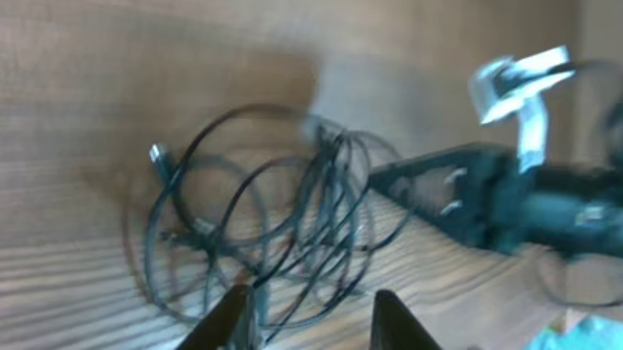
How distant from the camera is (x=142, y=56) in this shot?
0.887 feet

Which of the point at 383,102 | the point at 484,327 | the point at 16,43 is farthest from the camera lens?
the point at 484,327

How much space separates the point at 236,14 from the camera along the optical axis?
31.3 cm

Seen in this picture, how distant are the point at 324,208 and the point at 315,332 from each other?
3.90 inches

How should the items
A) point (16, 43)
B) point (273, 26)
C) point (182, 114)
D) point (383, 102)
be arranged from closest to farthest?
point (16, 43) < point (182, 114) < point (273, 26) < point (383, 102)

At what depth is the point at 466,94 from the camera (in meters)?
0.558

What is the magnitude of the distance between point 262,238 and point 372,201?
12.8 cm

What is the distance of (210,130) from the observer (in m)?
0.309

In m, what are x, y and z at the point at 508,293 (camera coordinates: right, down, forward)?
(0.279, 0.168, 0.717)

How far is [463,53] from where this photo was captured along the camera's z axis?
545 millimetres

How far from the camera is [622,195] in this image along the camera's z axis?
0.298m

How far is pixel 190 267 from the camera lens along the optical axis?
1.023ft

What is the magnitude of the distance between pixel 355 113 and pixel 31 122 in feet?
0.810

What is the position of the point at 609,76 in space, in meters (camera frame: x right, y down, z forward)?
(0.522, -0.172, 0.849)

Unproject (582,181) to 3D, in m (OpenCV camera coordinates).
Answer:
(0.169, 0.004, 0.308)

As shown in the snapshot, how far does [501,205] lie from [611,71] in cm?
70.1

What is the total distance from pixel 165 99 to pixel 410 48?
26.4 centimetres

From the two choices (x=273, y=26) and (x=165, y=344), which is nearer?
(x=165, y=344)

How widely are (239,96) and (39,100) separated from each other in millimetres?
121

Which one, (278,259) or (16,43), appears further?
(278,259)

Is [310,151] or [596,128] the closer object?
[310,151]

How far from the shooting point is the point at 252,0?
0.320 metres

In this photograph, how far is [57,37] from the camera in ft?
0.779
